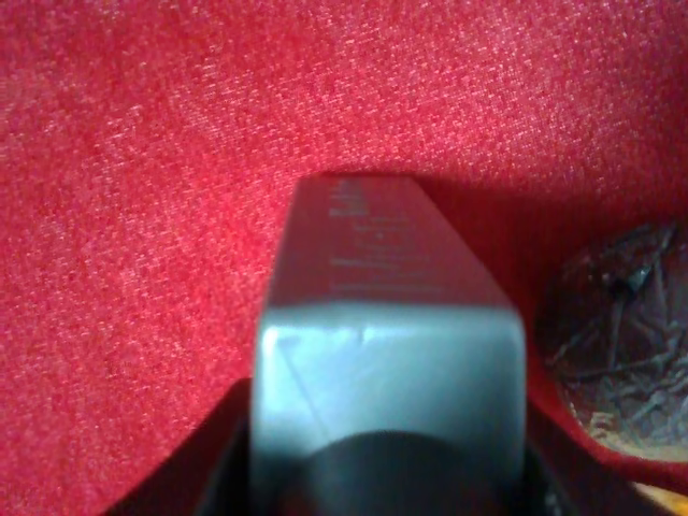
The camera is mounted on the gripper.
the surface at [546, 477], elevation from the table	0.111m.
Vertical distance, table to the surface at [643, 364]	0.054m.
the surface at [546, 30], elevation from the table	0.000m.
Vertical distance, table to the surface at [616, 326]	0.050m.
